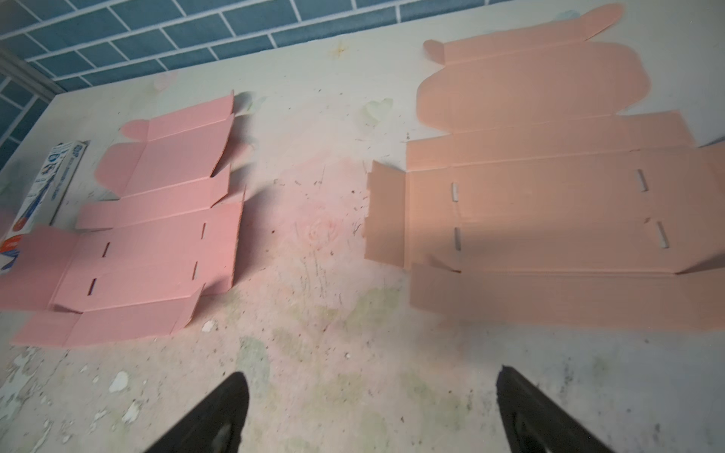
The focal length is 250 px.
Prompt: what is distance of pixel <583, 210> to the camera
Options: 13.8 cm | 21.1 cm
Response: 21.1 cm

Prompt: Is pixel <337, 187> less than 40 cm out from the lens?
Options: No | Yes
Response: Yes

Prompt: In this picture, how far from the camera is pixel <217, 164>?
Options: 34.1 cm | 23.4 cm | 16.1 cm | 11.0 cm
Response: 34.1 cm

